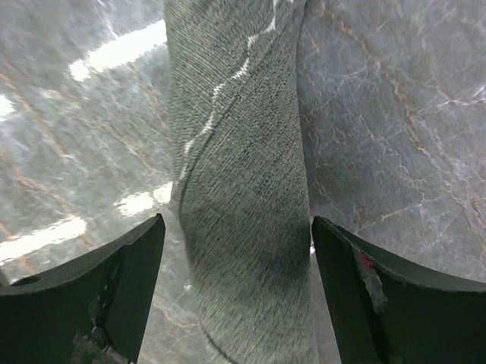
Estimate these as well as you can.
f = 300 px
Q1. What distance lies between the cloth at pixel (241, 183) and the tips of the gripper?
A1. It's 3.6 centimetres.

